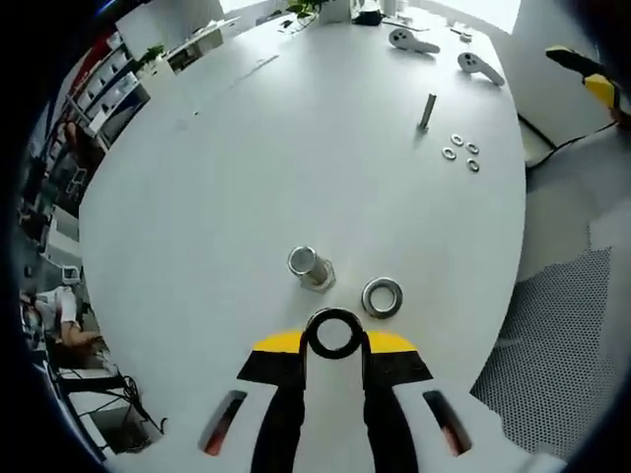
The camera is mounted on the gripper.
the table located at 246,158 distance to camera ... 24 centimeters.
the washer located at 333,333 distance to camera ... 17 centimeters.
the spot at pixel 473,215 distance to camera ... 19 centimeters.
